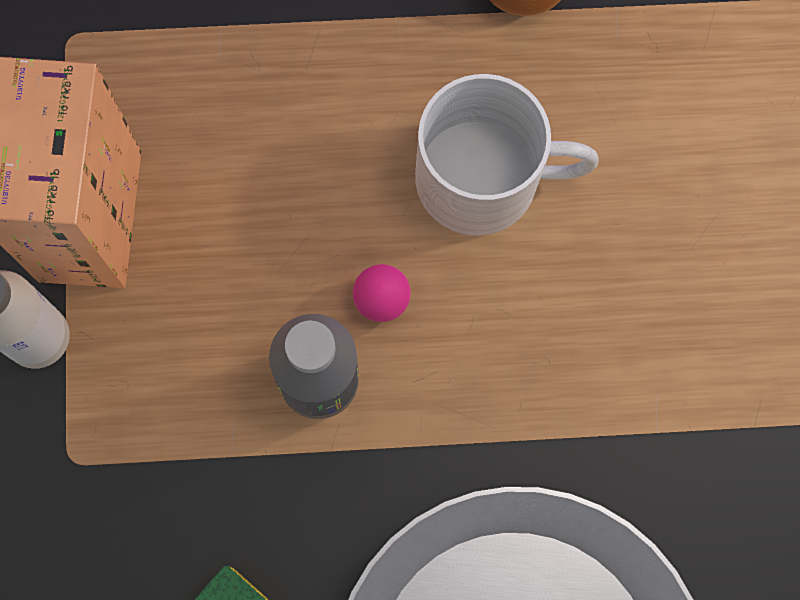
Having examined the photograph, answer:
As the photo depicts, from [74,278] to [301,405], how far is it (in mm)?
186

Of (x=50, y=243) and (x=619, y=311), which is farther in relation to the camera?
(x=619, y=311)

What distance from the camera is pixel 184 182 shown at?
973 mm

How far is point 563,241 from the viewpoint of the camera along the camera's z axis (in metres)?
0.967

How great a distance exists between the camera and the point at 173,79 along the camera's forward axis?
0.990 meters

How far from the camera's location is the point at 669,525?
3.031 ft

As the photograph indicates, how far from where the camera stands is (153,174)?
38.33 inches

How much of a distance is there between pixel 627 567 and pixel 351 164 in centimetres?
33.9

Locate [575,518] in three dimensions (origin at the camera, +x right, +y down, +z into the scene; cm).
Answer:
(11.5, 14.3, 89.4)

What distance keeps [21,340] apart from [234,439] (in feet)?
0.525

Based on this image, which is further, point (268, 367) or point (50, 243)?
point (268, 367)

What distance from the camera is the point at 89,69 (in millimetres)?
820

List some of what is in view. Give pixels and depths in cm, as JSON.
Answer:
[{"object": "bottle", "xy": [315, 365], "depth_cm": 82.0}, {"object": "box", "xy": [65, 173], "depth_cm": 80.5}]

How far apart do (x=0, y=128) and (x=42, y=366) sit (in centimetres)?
19.5

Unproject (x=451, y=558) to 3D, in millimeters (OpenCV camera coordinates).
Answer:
(34, 173, 913)

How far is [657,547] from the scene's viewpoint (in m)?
0.920

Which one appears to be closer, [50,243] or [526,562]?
[50,243]

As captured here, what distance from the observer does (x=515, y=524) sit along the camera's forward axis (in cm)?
91.0
